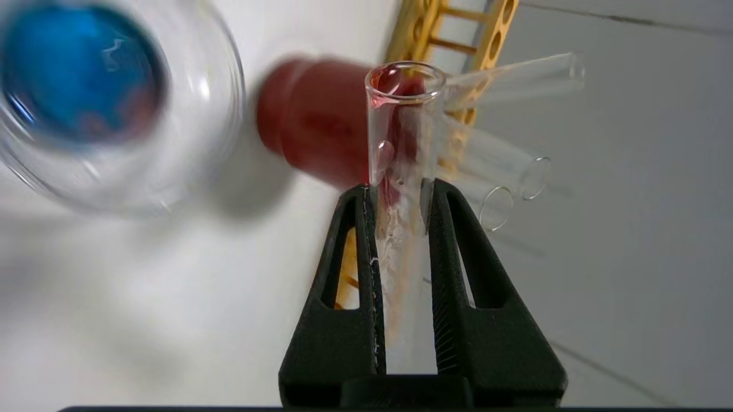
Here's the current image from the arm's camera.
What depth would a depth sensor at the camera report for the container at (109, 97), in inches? 6.2
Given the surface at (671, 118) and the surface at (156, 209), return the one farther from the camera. surface at (671, 118)
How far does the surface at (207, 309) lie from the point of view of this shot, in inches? 10.3
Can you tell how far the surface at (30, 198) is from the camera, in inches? 5.9
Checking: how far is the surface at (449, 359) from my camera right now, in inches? 3.4
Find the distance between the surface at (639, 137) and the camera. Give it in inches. 16.9
